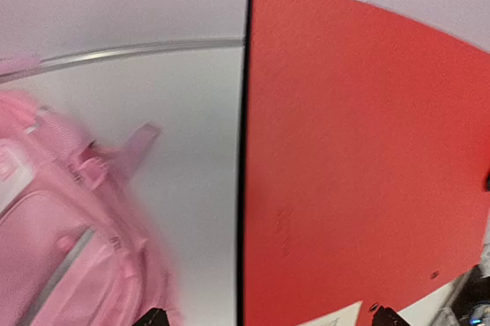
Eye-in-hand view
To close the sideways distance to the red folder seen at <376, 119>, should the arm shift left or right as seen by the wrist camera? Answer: right
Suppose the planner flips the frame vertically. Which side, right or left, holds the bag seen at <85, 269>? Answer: left
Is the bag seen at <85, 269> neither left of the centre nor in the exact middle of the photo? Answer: no
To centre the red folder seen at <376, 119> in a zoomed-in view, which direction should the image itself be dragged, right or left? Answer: left
